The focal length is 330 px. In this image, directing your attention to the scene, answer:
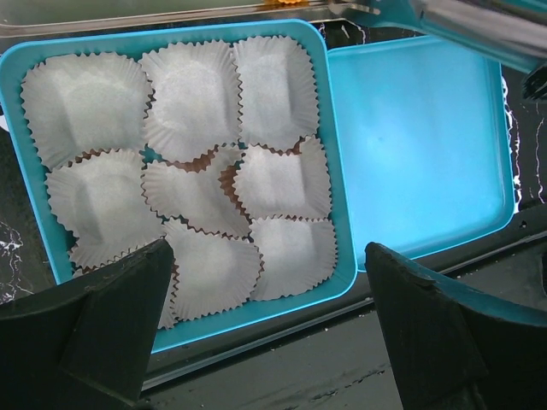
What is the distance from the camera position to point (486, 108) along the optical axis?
0.313 meters

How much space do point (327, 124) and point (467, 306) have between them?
17.1 centimetres

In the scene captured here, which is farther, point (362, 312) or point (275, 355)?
point (362, 312)

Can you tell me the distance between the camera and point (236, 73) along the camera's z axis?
8.54 inches

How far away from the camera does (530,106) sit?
0.330 m

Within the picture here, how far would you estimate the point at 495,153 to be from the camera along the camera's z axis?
320mm

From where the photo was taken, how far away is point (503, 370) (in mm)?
63

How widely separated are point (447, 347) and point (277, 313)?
14.9 cm

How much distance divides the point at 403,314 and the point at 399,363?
18 millimetres

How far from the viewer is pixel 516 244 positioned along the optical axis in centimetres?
35.6

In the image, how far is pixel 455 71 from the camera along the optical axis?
29.9 cm

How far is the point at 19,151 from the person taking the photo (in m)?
0.173

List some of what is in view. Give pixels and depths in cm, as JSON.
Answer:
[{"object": "teal box", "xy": [335, 171], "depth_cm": 23.3}]

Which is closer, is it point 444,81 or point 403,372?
point 403,372

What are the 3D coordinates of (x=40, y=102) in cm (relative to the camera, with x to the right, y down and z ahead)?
(-14.3, -6.4, 20.1)

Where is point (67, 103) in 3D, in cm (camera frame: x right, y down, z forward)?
(-13.8, -6.9, 21.9)

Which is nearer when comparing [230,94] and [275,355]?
[230,94]

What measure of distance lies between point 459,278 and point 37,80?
383 mm
